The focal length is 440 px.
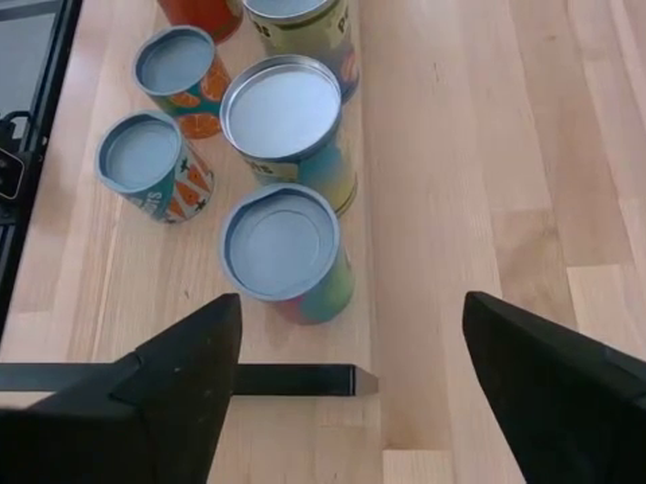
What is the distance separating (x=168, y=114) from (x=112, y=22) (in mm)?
258

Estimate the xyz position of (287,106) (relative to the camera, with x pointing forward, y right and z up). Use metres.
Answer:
(0.241, -0.020, 0.075)

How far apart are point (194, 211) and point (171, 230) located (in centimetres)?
2.4

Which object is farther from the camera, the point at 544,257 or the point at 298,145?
the point at 544,257

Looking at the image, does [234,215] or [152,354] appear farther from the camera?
[234,215]

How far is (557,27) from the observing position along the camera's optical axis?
0.394 m

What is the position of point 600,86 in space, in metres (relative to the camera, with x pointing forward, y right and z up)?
(0.368, 0.237, 0.132)

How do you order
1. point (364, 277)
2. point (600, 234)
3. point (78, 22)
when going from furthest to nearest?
point (78, 22) > point (600, 234) > point (364, 277)

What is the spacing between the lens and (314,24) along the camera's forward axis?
0.266m

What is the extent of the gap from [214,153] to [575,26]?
0.343 m

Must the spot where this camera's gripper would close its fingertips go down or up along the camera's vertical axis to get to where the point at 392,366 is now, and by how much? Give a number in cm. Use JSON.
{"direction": "down", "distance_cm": 7.3}

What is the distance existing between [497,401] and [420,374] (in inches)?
9.25

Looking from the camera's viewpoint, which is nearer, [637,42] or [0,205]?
[637,42]

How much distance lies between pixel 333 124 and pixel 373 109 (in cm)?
18.2

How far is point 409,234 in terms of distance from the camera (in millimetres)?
351

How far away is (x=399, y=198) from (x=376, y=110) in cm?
9.0

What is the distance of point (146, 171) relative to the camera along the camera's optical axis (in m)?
0.295

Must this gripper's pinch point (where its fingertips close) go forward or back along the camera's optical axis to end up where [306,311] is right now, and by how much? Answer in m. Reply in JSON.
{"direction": "forward", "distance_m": 0.139}

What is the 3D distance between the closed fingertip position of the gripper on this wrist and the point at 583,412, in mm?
53

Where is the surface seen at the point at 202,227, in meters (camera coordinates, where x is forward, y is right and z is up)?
(0.331, -0.092, 0.011)

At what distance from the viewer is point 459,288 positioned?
1.085ft

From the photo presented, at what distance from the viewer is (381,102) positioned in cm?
39.8

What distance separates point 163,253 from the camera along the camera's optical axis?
329mm

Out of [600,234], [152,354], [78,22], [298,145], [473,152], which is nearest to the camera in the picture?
[152,354]

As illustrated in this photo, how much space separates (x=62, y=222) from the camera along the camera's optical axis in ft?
1.352

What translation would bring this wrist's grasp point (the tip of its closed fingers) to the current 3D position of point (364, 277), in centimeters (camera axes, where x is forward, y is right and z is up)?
(18.9, 1.8, -0.6)

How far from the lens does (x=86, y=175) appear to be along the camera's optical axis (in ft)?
1.400
